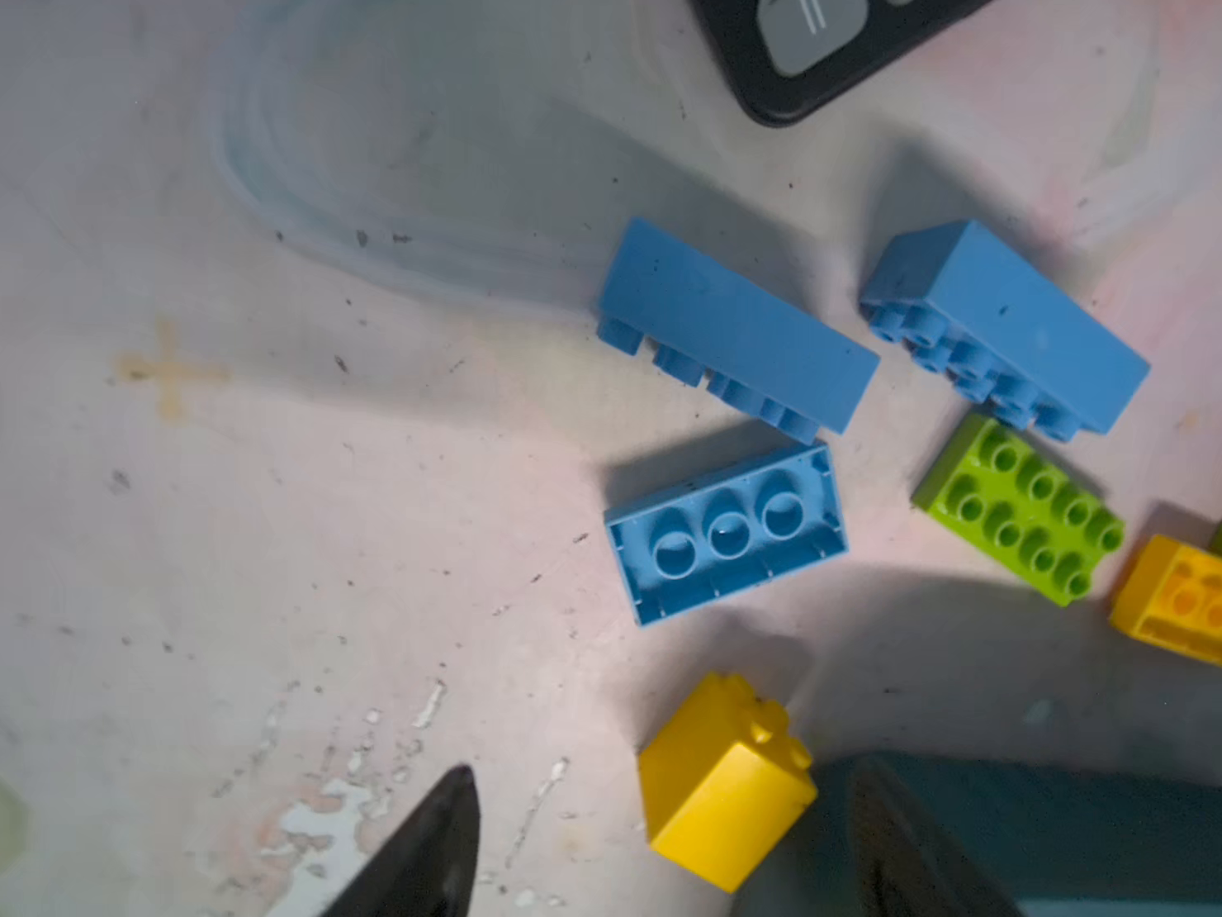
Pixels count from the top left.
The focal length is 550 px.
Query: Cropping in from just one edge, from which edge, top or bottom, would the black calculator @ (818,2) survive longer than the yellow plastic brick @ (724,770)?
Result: bottom
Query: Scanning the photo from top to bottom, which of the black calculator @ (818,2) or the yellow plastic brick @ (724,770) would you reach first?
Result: the black calculator
